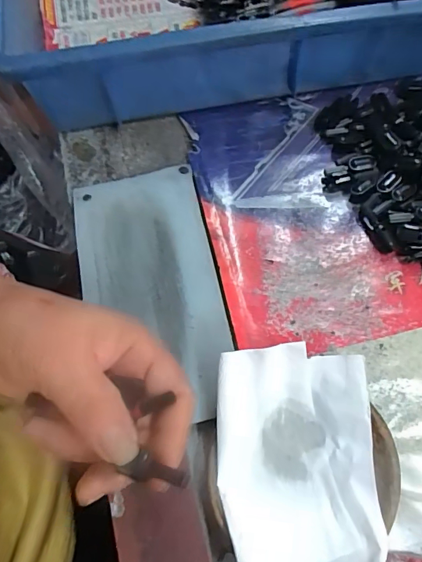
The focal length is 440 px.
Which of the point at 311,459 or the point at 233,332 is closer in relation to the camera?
the point at 311,459

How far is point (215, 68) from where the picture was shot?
0.353m

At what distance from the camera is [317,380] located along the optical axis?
270mm

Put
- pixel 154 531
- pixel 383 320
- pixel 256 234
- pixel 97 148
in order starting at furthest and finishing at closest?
pixel 97 148 > pixel 256 234 > pixel 383 320 > pixel 154 531

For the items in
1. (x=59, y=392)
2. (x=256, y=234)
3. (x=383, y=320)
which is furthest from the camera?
(x=256, y=234)

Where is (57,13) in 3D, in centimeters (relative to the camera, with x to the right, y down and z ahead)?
(-14.0, -25.8, 46.7)

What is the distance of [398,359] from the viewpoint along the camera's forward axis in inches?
11.32

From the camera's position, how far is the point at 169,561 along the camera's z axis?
0.834ft

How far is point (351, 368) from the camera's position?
10.37 inches

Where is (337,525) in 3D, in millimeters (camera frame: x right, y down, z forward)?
(74, 140, 237)

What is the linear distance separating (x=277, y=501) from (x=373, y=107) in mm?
322

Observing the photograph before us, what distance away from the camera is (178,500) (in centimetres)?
26.5

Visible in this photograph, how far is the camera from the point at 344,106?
0.376m

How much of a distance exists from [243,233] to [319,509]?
0.649ft

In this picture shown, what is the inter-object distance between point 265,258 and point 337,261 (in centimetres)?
5.5

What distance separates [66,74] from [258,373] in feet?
0.803

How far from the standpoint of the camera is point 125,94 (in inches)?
14.18

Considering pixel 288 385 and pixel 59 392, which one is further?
pixel 288 385

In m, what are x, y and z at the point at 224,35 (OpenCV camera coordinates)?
(0.015, -0.175, 0.326)

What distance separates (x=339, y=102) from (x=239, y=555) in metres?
0.353

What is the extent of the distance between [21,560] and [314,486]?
0.718ft

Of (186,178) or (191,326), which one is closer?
(191,326)

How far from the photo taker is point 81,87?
1.126 feet
